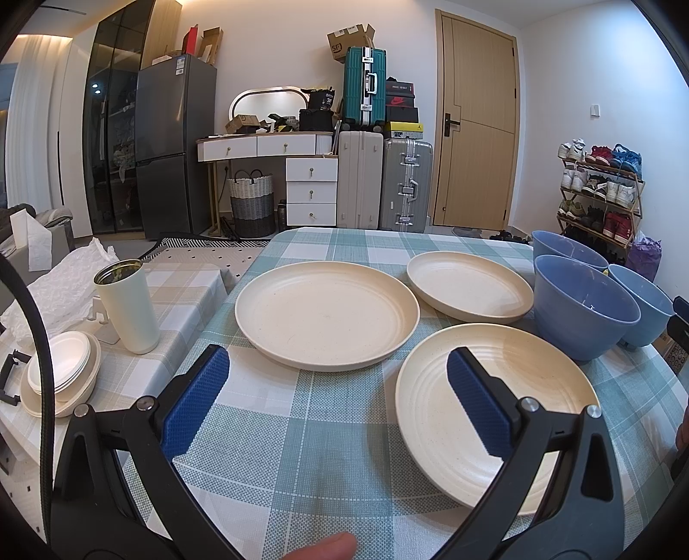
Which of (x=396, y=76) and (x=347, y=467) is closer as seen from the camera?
(x=347, y=467)

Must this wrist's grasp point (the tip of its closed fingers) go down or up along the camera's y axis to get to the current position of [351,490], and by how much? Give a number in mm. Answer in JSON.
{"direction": "down", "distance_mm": 137}

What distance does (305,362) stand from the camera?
0.244 m

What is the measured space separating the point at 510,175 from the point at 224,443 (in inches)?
141.30

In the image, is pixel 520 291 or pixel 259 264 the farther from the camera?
pixel 259 264

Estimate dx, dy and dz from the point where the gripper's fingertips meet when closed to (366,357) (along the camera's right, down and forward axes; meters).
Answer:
(0.033, 0.065, 0.160)

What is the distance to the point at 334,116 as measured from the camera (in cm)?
208.1

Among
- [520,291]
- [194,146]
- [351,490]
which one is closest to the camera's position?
[351,490]

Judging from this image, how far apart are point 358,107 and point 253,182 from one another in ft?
3.664

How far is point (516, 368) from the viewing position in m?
0.253

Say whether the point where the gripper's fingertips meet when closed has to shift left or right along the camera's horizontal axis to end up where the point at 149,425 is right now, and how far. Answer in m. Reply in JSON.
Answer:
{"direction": "left", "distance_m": 0.055}

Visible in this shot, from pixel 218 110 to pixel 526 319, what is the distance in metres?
3.035

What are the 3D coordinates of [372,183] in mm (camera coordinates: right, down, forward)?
(294, -739, 2156)

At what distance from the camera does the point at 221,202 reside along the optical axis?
255.2 centimetres

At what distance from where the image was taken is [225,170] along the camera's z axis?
2.413 meters

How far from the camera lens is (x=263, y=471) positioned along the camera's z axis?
16.3 centimetres

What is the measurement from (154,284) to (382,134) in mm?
2203

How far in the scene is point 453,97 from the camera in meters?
2.284

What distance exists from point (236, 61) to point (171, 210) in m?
1.741

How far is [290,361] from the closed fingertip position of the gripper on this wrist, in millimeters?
134

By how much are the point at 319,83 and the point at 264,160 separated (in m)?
0.967

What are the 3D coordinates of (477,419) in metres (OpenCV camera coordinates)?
(0.051, 0.055, 0.075)

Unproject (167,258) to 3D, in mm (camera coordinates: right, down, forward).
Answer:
(-1443, -100, 1901)

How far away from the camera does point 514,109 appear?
7.398 feet

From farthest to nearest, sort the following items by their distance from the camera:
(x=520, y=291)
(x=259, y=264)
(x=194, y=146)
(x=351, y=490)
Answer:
(x=194, y=146), (x=259, y=264), (x=520, y=291), (x=351, y=490)

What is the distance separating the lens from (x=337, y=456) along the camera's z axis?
0.182 m

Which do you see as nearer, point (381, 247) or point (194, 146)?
point (381, 247)
